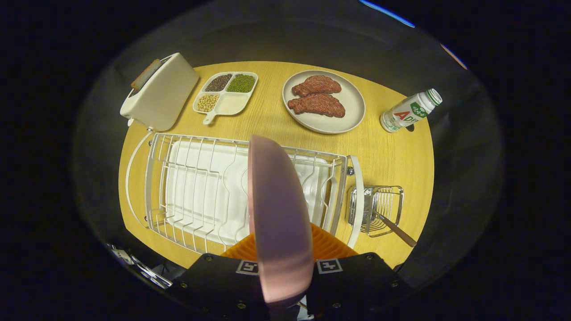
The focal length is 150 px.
Q1. Depth reading at the surface at 336,236? No need to be exact.
A1. 27 centimeters.

Q2. distance the surface at 189,202 and the surface at 336,236
No need to be exact.
A2. 34 centimeters.

Q3. What's the distance between the surface at 341,113 and the surface at 311,103? No need to be exact.
A3. 7 centimeters.

Q4. how far away is the surface at 189,202 from the camera in this shot
No need to be exact.
A4. 26 centimeters.

Q5. distance camera the surface at 311,103
No need to be exact.
A5. 29 centimeters.

Q6. Say the depth of the surface at 183,92. No need to be exact.
A6. 26 centimeters.

Q7. How far does the camera sit from the surface at 275,121? No need to be exact.
A7. 31 centimeters.

